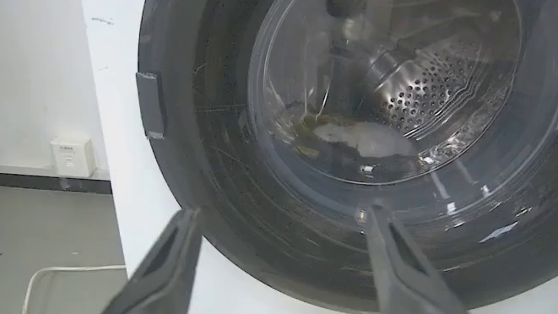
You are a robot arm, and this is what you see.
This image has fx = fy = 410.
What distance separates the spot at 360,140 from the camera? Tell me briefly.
Roughly 48.0cm.

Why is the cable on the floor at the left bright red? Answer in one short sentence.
The cable on the floor isn't red; it is white.

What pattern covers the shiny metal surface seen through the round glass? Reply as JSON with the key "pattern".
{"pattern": "small round holes"}

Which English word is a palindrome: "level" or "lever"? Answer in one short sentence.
"Level" is the palindrome, since it reads the same in both directions.

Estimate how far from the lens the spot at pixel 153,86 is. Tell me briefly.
Around 39.5cm.

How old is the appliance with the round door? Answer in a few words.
Can't tell from the photo.

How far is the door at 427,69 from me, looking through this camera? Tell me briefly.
44.4cm or so.

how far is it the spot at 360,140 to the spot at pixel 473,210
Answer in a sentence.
It's about 15.0cm.

